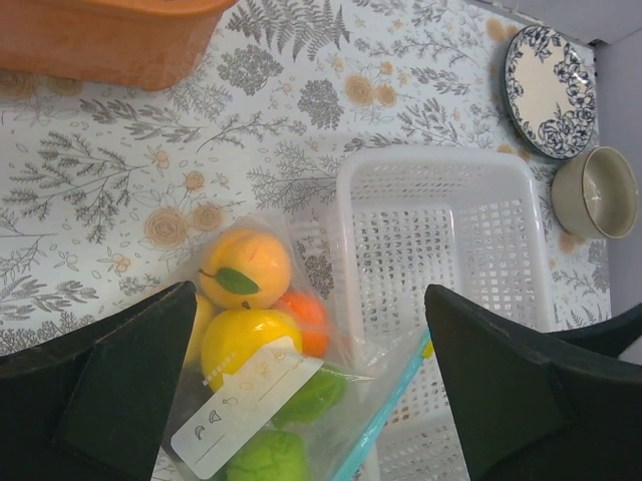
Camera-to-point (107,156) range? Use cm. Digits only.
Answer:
36.5
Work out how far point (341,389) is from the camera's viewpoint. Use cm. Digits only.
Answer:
31.9
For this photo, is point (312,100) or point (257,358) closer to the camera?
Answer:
point (257,358)
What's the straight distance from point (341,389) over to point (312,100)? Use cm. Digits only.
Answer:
32.1
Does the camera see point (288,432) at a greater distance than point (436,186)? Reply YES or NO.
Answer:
NO
